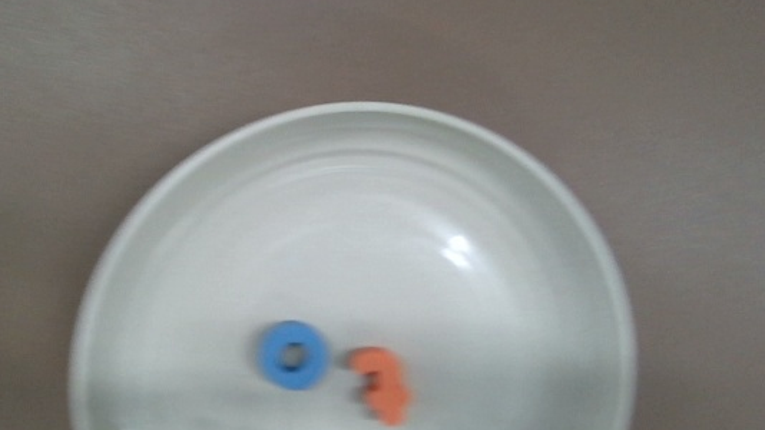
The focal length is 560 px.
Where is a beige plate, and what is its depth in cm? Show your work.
Pixel: (347, 174)
Endpoints: (70, 353), (636, 353)
Size in pixels = 636 − 70 = 566 px
Actual size ≈ 20.0 cm
Distance = focal length × actual size / size in pixels = 560 × 20.0 / 566 = 19.8 cm
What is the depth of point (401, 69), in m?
0.211
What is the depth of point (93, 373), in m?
0.189
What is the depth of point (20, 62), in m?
0.200
